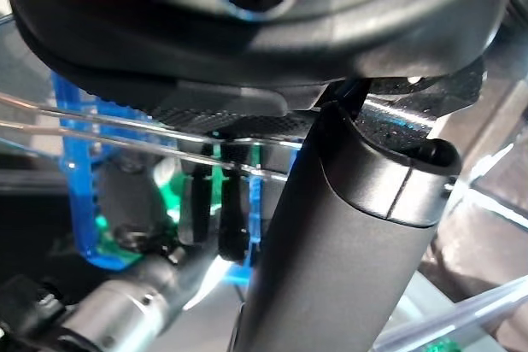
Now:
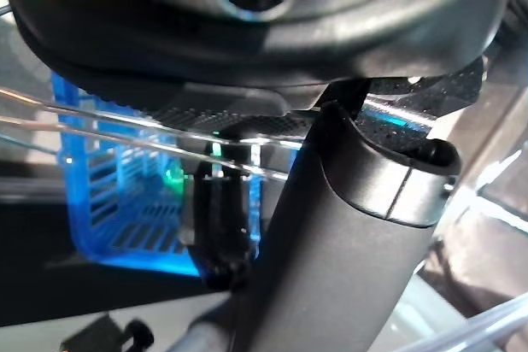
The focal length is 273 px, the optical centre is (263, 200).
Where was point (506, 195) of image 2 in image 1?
[498, 187]
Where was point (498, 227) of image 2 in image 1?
[490, 219]
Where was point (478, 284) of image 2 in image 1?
[470, 274]
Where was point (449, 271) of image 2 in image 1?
[443, 261]
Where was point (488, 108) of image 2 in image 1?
[481, 101]
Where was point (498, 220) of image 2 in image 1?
[491, 211]
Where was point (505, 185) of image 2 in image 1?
[497, 178]
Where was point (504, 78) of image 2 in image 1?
[497, 72]
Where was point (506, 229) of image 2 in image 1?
[498, 220]
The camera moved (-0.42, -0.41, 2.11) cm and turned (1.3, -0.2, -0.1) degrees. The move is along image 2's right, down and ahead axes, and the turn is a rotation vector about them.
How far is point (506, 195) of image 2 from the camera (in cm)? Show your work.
Same point in image 1: (498, 187)
Lens distortion: small
Corrected for the turn = (498, 187) rotated by (-1.3, 0.2, 0.1) degrees = (499, 194)
Parallax in x = 499 - 506 = -7 px, too small to triangulate
Depth ≈ 88.7 cm
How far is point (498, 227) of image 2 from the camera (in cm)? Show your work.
Same point in image 1: (490, 219)
Lens distortion: small
Corrected for the turn = (490, 219) rotated by (-1.3, 0.2, 0.1) degrees = (492, 226)
Parallax in x = 492 - 498 = -6 px, too small to triangulate
Depth ≈ 91.4 cm
